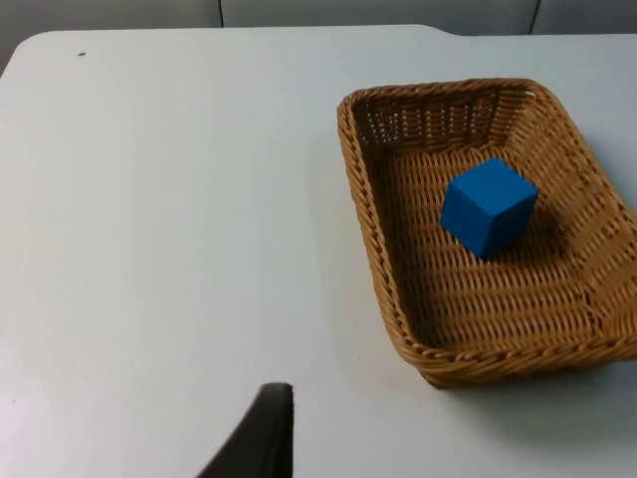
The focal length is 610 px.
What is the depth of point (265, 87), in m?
0.69
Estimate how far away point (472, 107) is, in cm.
57.9
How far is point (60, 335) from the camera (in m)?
0.47
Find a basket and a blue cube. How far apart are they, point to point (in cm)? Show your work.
Basket: pixel (549, 306), depth: about 47.4 cm
Blue cube: pixel (490, 201), depth: about 47.1 cm
Offset across the image: about 9.3 cm
Depth offset = 47.4 - 47.1 = 0.3 cm
Straight-line distance = sqrt(offset across the image^2 + depth offset^2) = sqrt(9.3^2 + 0.3^2) = 9.3 cm
